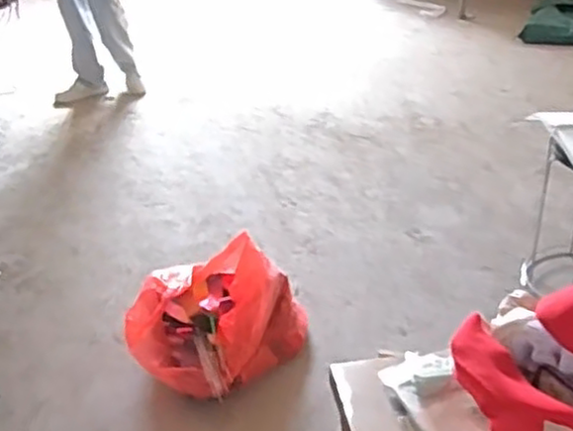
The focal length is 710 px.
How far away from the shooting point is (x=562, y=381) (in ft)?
2.62

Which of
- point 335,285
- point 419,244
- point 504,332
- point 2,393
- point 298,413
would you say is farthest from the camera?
point 419,244

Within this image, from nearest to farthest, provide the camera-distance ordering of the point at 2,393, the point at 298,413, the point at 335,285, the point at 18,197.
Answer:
1. the point at 298,413
2. the point at 2,393
3. the point at 335,285
4. the point at 18,197

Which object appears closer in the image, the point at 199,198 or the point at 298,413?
the point at 298,413

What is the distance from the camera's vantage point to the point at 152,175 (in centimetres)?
257.0

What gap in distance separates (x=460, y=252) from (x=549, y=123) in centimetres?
48.4

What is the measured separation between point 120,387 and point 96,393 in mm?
58

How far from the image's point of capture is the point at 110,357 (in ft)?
5.82

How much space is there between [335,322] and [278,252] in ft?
1.15

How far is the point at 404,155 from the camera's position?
8.672 ft

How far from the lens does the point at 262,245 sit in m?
2.16

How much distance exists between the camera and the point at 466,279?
204.3 centimetres

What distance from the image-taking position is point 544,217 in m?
1.99

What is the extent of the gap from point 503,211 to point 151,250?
111.7 centimetres

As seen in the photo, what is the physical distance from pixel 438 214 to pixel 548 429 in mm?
1575

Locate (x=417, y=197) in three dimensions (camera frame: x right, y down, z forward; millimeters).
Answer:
(443, -62, 2415)

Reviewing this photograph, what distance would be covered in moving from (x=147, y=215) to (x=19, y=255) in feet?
1.38

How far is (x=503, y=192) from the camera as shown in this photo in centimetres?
233.0

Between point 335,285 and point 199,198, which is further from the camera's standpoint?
point 199,198

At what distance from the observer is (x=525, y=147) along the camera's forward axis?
256.5cm

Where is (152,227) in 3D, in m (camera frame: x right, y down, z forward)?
(-0.434, 0.038, 2.285)

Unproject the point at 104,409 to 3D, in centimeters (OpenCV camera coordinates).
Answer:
(-42.0, 44.6, 163.8)

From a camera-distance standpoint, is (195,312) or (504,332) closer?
(504,332)
